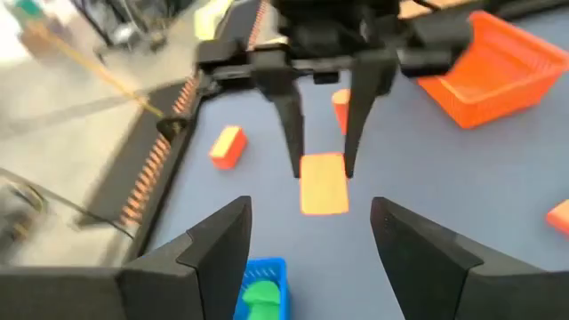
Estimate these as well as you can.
depth at pixel (88, 124) (feet) = 9.5
pixel (47, 234) compared to pixel (154, 213), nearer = pixel (154, 213)
range to pixel (388, 140) (feet) = 1.2
greater camera distance (pixel (149, 141), pixel (160, 49)) = pixel (160, 49)
measured depth of pixel (33, 160) (feet) = 9.2
